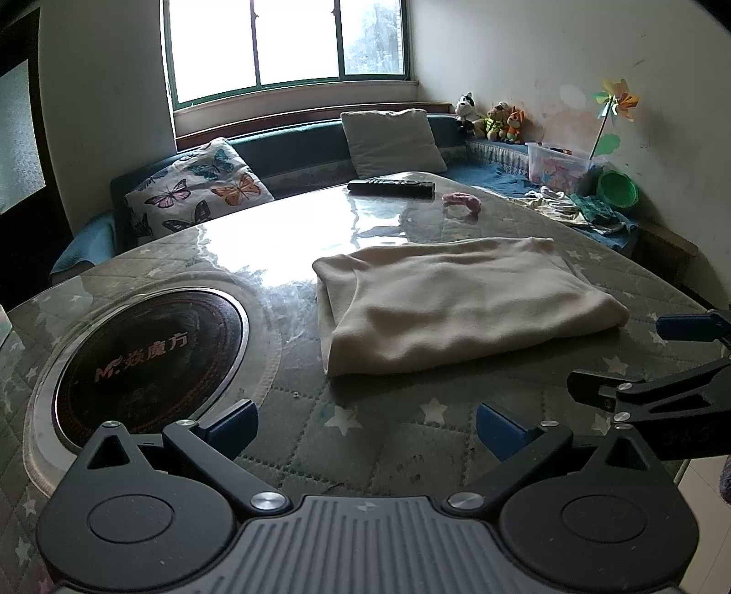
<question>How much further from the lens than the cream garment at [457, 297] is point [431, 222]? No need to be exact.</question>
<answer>20 centimetres</answer>
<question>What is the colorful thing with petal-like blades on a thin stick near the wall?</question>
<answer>It is a toy pinwheel.</answer>
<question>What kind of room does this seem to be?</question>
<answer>A living room with a sofa.</answer>
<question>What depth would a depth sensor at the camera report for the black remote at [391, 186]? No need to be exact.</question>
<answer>61 centimetres</answer>
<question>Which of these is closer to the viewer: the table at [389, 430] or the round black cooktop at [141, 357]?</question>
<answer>the table</answer>
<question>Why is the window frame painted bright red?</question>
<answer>It isn't red; it's green.</answer>
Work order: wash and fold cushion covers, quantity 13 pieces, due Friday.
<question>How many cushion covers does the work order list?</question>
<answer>13 pieces</answer>
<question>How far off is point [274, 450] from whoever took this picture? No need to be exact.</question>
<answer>20 centimetres</answer>
